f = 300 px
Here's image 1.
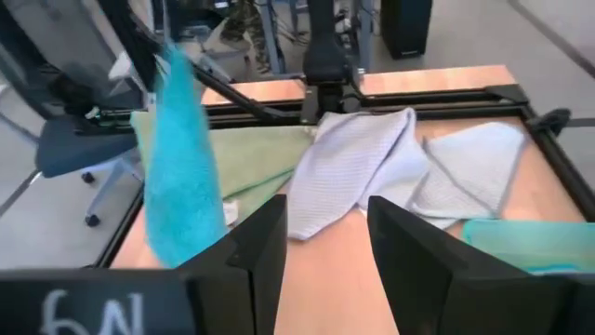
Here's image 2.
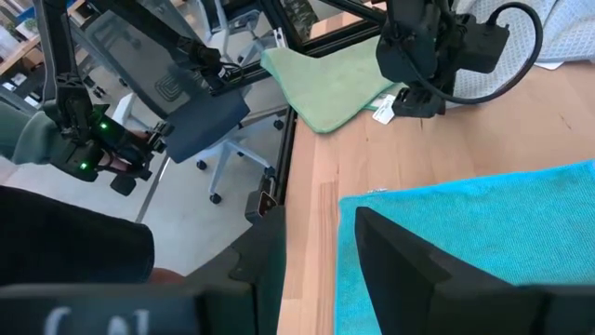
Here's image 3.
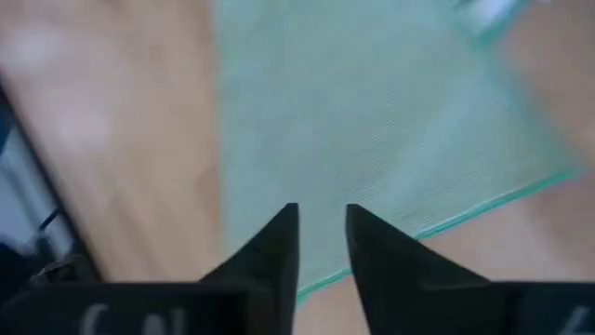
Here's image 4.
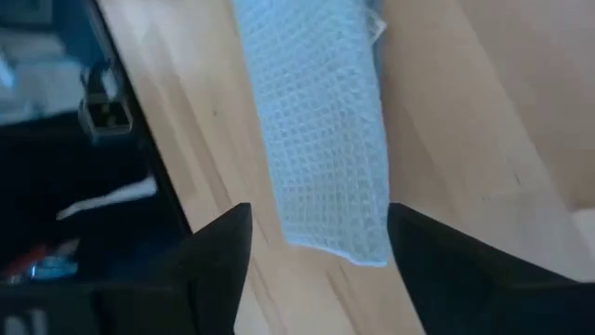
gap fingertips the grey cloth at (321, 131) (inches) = 3.5
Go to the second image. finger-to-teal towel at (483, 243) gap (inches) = 12.3
